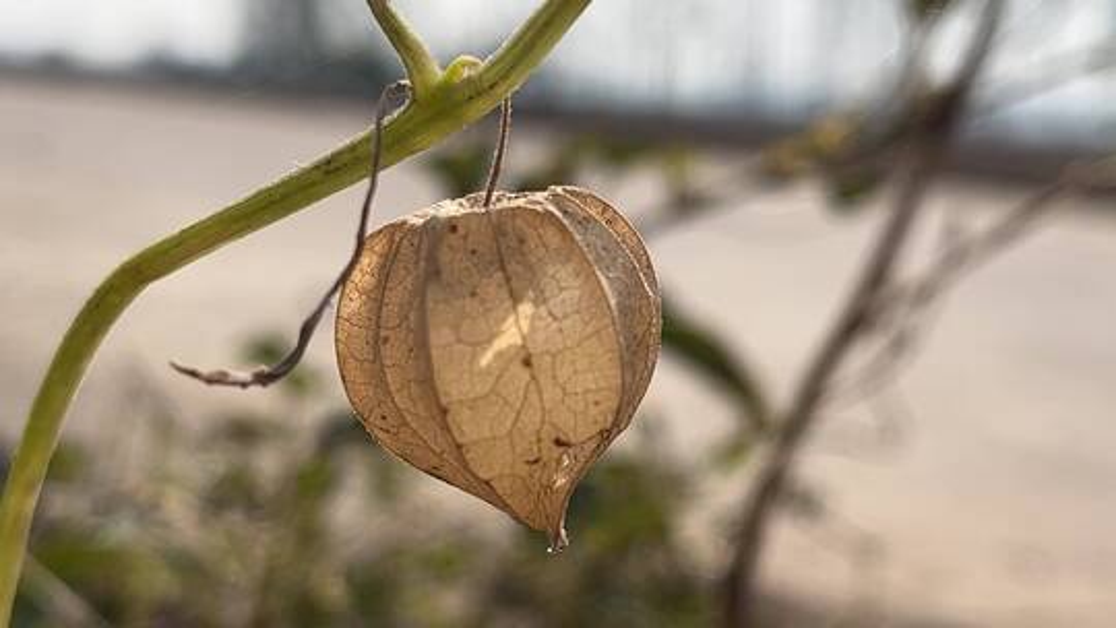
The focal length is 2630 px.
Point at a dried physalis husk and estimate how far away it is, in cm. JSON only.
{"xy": [503, 341], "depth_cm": 22.3}
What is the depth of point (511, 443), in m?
0.227
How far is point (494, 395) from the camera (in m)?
0.225
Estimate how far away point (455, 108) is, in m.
0.199
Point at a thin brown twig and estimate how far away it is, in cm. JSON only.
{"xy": [327, 298], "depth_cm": 20.4}
